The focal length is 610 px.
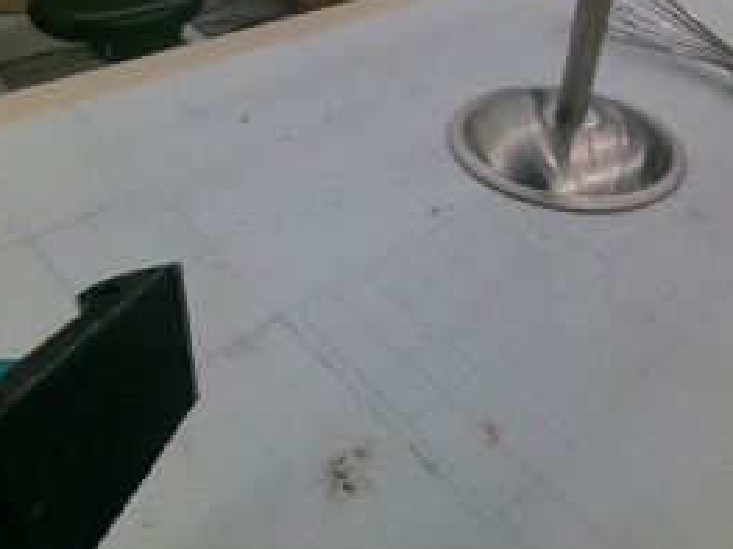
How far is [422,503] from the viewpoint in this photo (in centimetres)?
20.8

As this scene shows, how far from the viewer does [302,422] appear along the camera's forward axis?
9.16 inches

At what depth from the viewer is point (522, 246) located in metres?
0.303

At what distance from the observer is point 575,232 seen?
1.020 feet

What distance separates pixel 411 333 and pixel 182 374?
0.590 feet

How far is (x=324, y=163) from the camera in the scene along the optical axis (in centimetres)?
36.2

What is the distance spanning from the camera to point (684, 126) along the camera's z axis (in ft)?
1.278

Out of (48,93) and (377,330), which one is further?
(48,93)

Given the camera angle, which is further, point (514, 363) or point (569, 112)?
point (569, 112)

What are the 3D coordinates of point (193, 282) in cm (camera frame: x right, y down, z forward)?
(-7.9, 0.4, 28.9)

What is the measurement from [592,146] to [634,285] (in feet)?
0.386

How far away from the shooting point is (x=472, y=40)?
1.627ft

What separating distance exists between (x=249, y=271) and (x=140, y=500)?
11.4 centimetres

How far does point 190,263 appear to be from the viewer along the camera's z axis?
0.299m

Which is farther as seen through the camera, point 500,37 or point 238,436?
point 500,37

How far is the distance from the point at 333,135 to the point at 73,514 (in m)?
0.339

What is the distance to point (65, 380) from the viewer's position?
6.5cm

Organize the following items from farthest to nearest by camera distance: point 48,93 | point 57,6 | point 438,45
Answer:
1. point 57,6
2. point 438,45
3. point 48,93

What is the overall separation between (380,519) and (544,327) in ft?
0.365

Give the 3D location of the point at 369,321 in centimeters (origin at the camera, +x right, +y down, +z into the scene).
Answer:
(0.2, 2.1, 26.9)

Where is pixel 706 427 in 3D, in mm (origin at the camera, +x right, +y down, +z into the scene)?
(131, 59, 224)

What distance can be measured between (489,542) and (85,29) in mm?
1155

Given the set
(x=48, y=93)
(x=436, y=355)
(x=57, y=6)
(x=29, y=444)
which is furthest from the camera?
(x=57, y=6)
